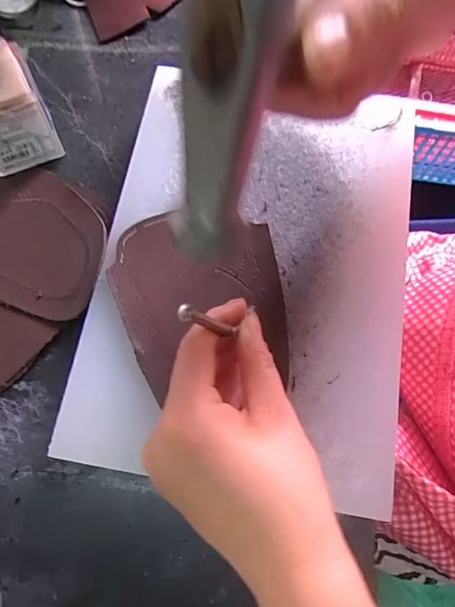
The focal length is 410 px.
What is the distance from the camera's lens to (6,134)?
30.9 cm

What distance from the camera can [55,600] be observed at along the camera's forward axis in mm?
217

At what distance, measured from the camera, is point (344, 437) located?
0.762 feet

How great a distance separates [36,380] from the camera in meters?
0.272

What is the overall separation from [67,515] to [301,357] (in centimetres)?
17.5

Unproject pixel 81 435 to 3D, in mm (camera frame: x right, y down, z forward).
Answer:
(-87, 79, 232)

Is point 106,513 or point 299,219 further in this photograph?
point 299,219

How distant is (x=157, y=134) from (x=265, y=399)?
0.723 ft

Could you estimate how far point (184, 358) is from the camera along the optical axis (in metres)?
0.188

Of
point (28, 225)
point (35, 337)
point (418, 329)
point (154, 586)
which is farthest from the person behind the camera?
point (418, 329)

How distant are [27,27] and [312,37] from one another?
0.414 meters

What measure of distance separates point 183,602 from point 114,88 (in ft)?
1.292

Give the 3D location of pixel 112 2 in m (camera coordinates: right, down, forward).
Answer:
(-0.101, -0.258, 0.398)

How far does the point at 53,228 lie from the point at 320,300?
0.198 meters

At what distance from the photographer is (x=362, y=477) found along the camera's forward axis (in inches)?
8.75

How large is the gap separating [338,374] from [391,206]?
0.414 feet

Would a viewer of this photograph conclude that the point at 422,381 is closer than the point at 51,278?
No

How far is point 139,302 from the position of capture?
0.259 m

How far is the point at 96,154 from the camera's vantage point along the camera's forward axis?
13.63 inches

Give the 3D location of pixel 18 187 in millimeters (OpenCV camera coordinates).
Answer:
(-160, -86, 326)

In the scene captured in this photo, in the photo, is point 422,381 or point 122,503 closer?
point 122,503

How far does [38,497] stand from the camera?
0.788 feet

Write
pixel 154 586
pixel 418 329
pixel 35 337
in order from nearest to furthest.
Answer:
pixel 154 586 < pixel 35 337 < pixel 418 329
